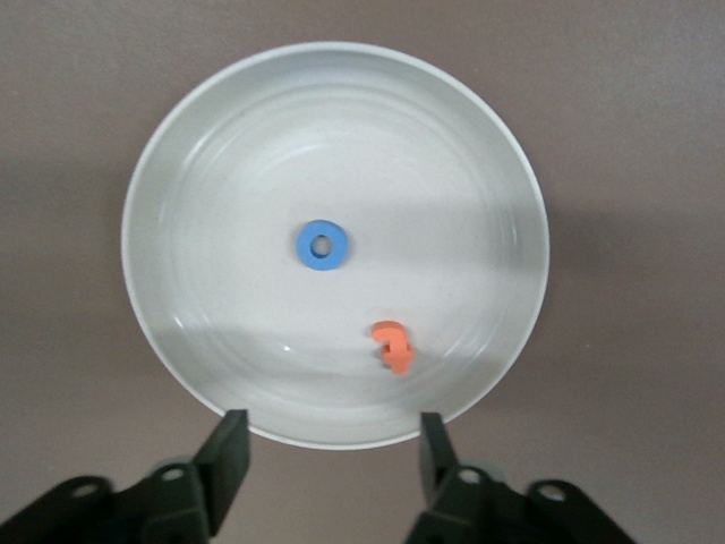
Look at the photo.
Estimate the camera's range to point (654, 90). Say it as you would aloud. twenty centimetres
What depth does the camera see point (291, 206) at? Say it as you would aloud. twenty-two centimetres
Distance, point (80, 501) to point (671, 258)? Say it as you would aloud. twenty-seven centimetres
